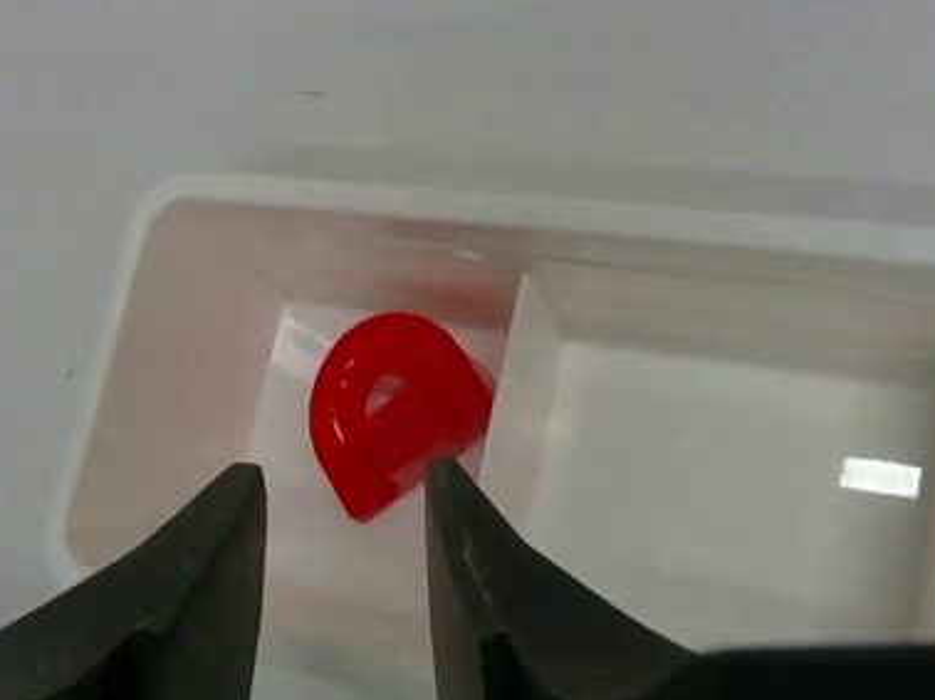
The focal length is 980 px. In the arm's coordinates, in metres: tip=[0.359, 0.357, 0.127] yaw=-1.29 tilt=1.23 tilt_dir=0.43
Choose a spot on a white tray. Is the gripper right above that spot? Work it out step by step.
White tray: at (782, 429)
Spot straight below the gripper: (519, 556)
Gap right in the image ≈ 0.063 m
Gap up in the image ≈ 0.023 m
Image right, in the arm's axes = (cos(yaw), sin(yaw)) = (cos(-1.29), sin(-1.29)) = (0.277, -0.961)
Image up, in the arm's axes = (-sin(yaw), cos(yaw)) = (0.961, 0.277)
Move = gap right × image right + gap up × image up = 0.063 × (0.277, -0.961) + 0.023 × (0.961, 0.277) = (0.040, -0.054) m
Target = tip + move = (0.359, 0.357) + (0.040, -0.054) = (0.399, 0.303) m
Length of the move = √(0.040² + (-0.054)²) = 0.067 m
Lined up (within 0.02 m)? 0.067 ≥ 0.02, so no
